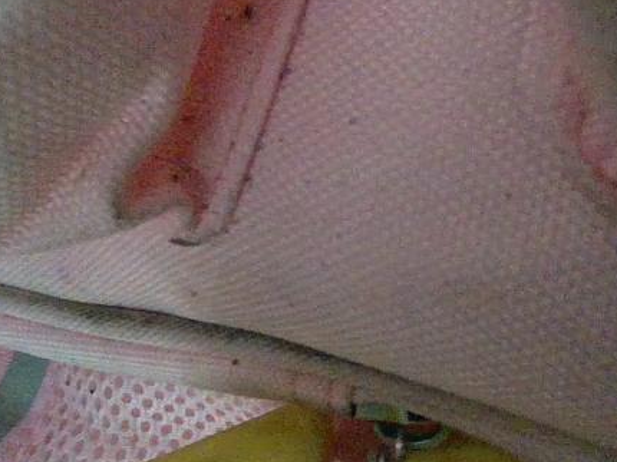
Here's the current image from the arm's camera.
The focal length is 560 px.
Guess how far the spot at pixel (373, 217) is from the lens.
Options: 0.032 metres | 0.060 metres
0.060 metres
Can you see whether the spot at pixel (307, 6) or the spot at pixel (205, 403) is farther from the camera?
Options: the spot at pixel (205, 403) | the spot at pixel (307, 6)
the spot at pixel (205, 403)
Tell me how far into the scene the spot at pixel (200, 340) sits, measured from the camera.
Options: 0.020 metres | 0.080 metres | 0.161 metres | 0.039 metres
0.080 metres
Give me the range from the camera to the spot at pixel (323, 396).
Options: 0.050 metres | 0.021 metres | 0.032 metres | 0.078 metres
0.078 metres
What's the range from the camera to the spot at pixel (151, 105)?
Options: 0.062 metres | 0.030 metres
0.062 metres
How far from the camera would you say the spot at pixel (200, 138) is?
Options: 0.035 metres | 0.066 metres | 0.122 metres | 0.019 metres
0.066 metres
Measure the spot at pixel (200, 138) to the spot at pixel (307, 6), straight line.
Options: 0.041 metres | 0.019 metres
0.019 metres
